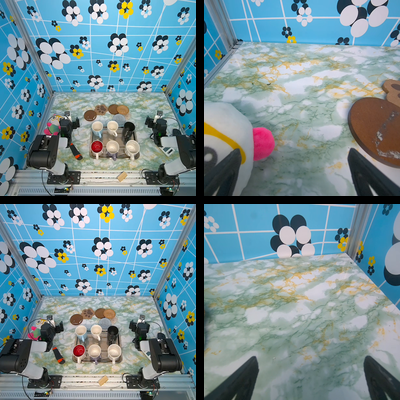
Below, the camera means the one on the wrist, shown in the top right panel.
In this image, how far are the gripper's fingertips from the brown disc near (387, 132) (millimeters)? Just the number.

177

